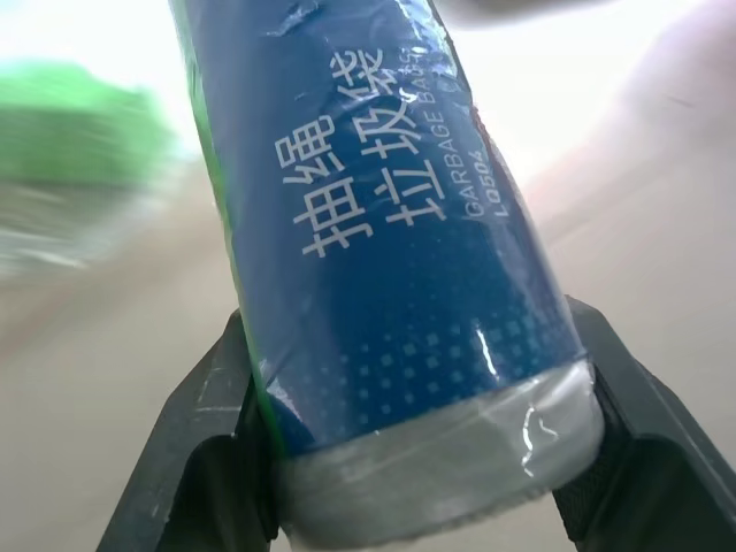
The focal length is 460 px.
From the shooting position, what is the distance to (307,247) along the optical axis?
6.1 cm

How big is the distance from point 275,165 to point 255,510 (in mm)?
50

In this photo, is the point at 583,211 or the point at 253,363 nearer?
the point at 253,363

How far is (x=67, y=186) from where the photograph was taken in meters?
0.241

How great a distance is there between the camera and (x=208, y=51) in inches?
3.03

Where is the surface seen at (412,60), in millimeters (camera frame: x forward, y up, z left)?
(70, 34, -7)

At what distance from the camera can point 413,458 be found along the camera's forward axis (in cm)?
5.7

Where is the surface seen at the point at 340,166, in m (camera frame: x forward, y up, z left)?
(0.062, 0.015, 0.004)

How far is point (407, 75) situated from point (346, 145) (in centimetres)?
1.6

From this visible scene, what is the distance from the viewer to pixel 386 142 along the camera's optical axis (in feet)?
0.206

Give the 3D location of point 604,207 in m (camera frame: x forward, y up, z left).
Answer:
(0.224, 0.035, -0.117)

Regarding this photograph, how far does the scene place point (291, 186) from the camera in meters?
0.064

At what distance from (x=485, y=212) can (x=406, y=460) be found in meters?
0.034

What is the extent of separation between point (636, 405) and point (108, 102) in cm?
27.9

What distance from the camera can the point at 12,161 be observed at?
0.225m

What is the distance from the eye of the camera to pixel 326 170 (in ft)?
0.206

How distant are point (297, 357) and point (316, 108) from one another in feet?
0.116

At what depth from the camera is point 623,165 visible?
24.2 cm

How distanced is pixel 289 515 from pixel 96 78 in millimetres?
271

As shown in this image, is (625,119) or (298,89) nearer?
(298,89)

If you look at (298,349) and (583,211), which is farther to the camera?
(583,211)
